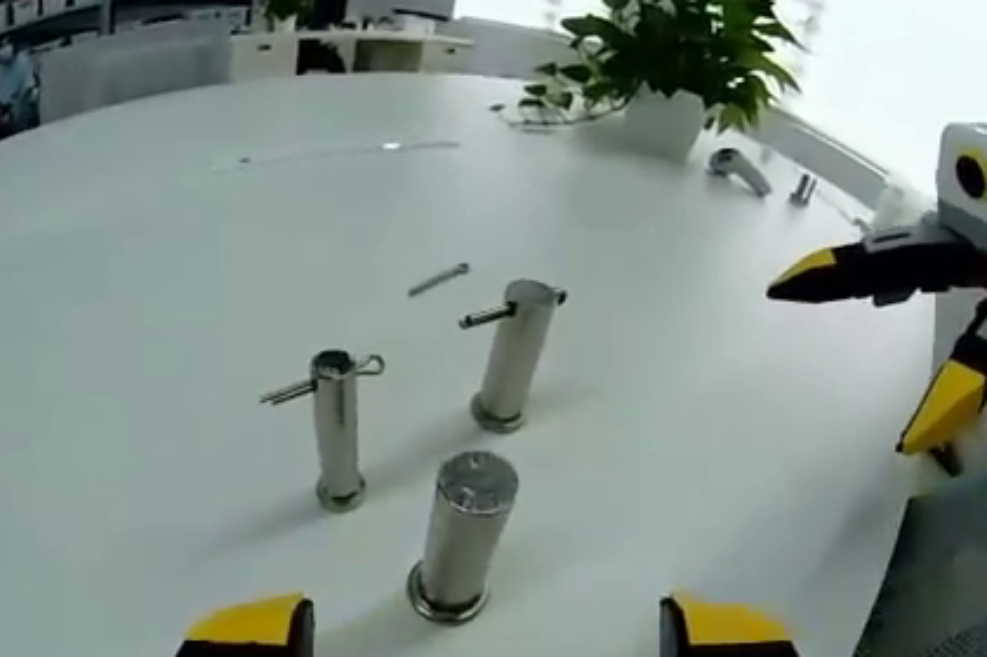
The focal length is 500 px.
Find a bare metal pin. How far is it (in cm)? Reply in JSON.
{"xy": [467, 531], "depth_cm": 11.6}
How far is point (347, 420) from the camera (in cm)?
15.0
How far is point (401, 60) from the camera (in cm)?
275.8
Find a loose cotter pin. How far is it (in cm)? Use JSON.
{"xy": [439, 279], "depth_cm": 30.1}
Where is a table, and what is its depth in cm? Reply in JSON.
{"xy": [48, 403], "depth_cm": 17.5}
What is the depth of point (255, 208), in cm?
34.4
